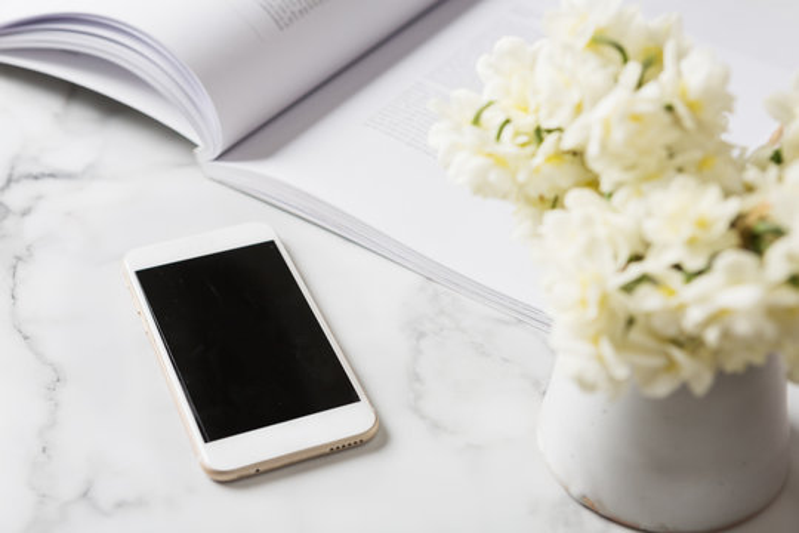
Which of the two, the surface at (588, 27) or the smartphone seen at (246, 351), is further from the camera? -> The smartphone seen at (246, 351).
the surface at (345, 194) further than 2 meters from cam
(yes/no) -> No.
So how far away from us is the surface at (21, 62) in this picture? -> 0.769 meters.
